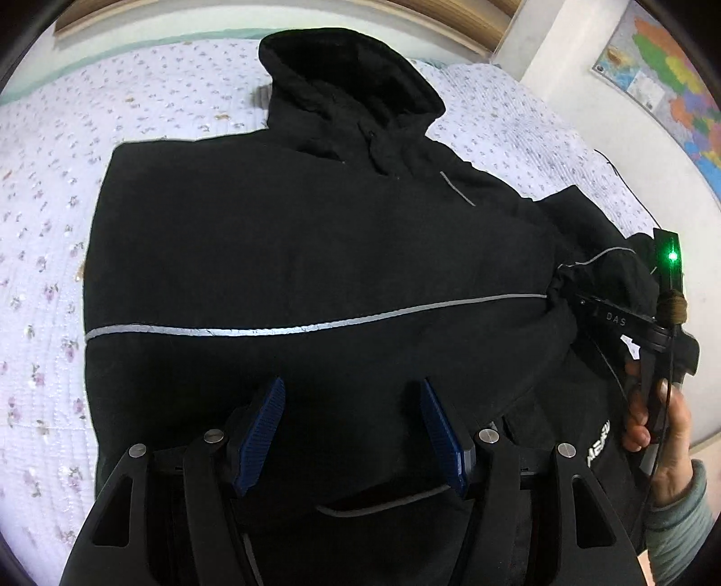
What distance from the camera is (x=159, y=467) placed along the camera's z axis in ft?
0.195

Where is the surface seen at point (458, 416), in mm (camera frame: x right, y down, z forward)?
(37, 39, 89)

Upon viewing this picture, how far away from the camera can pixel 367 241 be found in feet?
0.536

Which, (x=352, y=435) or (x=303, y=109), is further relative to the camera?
(x=303, y=109)

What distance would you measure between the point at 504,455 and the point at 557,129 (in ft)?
2.579

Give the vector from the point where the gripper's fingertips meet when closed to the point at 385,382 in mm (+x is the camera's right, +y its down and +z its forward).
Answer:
(15, 2, 2)

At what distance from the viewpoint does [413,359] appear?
14.3cm

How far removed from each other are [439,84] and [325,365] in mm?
753

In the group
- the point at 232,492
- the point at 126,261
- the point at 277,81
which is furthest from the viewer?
the point at 277,81

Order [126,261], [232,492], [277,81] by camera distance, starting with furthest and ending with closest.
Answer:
[277,81] > [126,261] > [232,492]

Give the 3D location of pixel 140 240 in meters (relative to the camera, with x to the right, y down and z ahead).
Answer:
(-0.119, -0.037, 0.116)

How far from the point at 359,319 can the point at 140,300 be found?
0.115 meters

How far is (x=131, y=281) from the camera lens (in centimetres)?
10.7

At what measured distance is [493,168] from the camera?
1.251 feet

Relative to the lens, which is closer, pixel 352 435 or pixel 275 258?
pixel 352 435

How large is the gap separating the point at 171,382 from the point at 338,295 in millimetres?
93

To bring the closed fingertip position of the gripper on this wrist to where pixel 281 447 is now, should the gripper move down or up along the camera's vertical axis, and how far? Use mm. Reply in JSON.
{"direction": "down", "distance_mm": 25}

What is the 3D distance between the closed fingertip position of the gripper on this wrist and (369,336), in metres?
0.024

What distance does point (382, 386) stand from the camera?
13.1 cm

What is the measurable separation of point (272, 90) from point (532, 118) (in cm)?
64.6

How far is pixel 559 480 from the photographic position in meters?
0.050

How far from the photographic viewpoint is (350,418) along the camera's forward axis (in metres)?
0.119

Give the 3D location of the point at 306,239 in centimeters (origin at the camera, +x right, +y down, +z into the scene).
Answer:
(-2.7, -3.8, 15.0)

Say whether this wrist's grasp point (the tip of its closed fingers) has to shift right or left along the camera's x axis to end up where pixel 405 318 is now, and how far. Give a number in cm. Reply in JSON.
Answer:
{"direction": "right", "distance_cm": 2.9}

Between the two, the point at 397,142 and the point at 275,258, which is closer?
the point at 275,258

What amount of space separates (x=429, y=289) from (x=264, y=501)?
14.5cm

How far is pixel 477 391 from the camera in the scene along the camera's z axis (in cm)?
14.0
